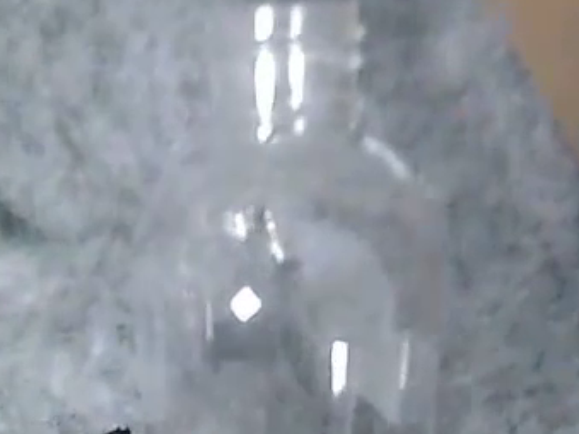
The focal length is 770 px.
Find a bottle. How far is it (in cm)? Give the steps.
Position in the image: (291, 327)
Edge pixels: (144, 372), (436, 372)
Size in pixels = 436 - 144 = 292 px
Physical size: about 5.2 cm
Depth = focal length * physical size / size in pixels = 770 * 5.2 / 292 = 13.7 cm
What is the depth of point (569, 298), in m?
0.133
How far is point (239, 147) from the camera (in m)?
0.123
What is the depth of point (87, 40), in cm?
11.6
